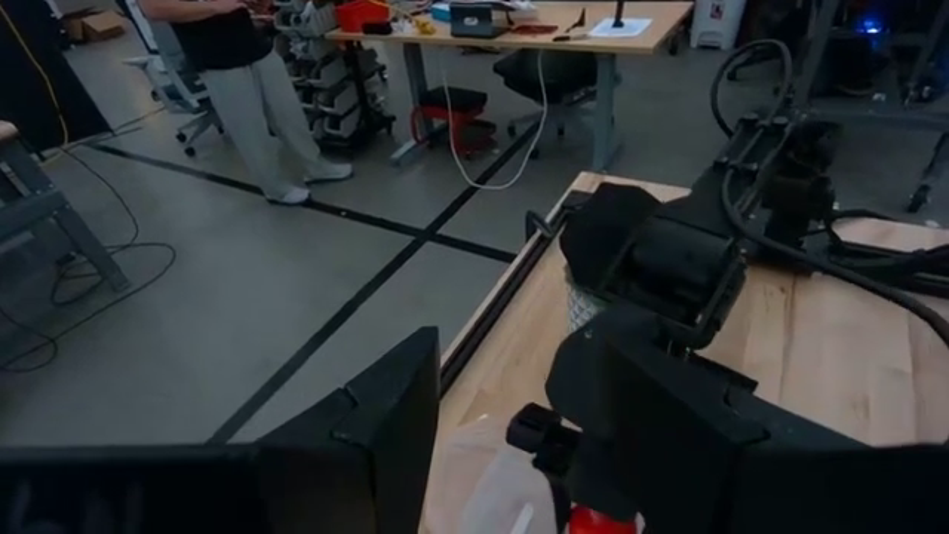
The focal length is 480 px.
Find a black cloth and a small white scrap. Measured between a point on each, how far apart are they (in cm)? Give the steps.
Black cloth: at (223, 39), depth ≈ 223.8 cm
Small white scrap: at (633, 24), depth ≈ 234.9 cm
Offset in the image plane ≈ 197.3 cm
Depth offset = 234.9 − 223.8 = 11.1 cm
Distance = √(offset in the image plane² + depth offset²) = √(197.3² + 11.1²) = 197.6 cm
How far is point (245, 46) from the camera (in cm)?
230.9
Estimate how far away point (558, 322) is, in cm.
75.5
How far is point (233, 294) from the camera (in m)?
2.261
